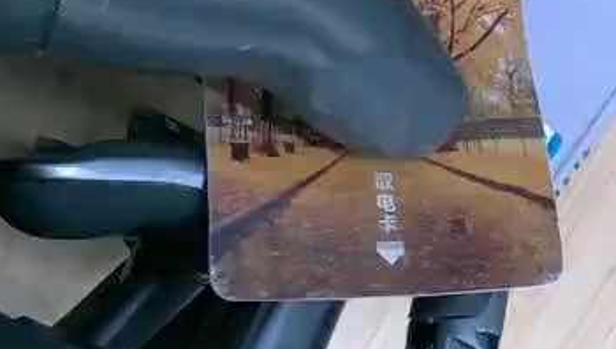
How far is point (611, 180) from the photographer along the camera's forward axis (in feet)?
0.649

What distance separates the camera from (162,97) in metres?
0.168

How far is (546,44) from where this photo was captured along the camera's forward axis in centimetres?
16.1

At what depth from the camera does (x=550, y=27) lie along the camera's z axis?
160 millimetres

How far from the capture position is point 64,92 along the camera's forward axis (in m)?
0.164

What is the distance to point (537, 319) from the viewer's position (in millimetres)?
204

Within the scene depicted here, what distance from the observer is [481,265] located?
0.379 feet

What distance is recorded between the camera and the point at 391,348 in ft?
0.640

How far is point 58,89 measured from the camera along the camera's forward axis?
163 millimetres
